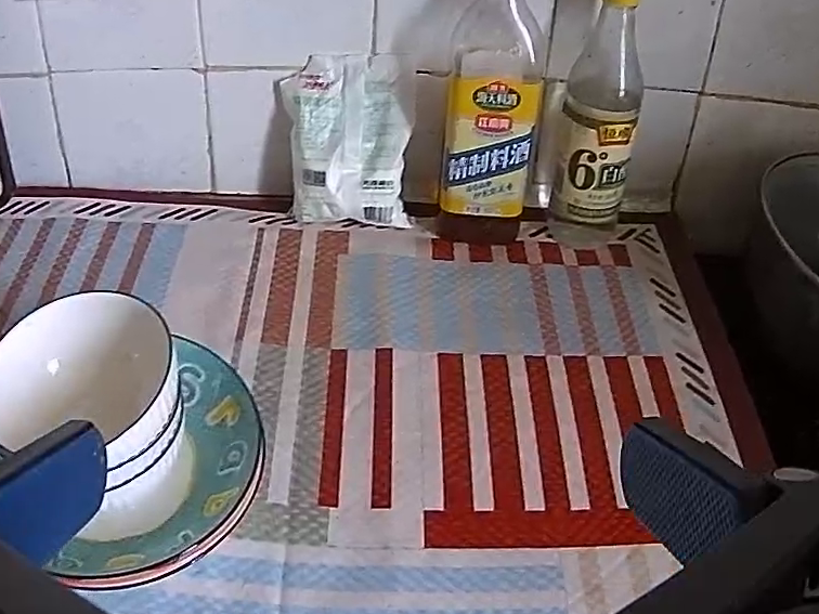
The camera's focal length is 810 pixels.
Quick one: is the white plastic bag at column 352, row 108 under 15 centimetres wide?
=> Yes
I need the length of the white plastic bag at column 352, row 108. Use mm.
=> 143 millimetres
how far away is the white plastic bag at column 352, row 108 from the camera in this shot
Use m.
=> 0.697 metres
